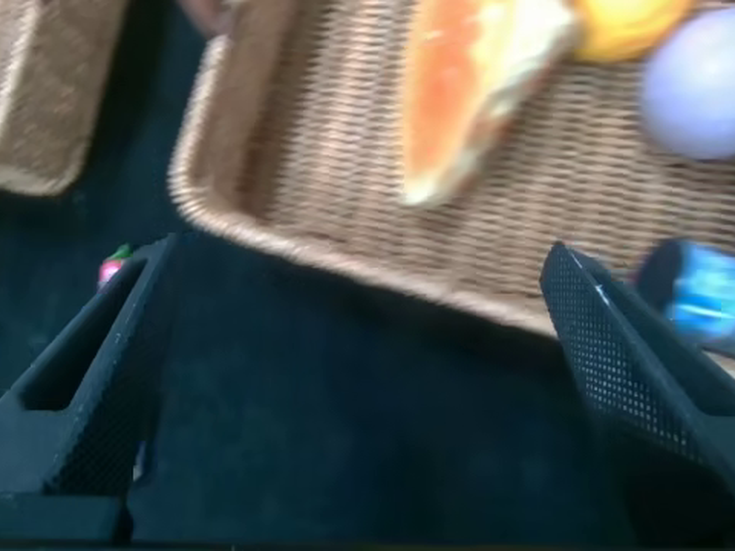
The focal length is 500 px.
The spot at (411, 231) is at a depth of 28 cm.
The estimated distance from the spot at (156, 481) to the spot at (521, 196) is 27 cm.
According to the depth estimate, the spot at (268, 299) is 29 cm from the camera.
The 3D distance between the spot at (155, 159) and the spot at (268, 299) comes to 11 cm.
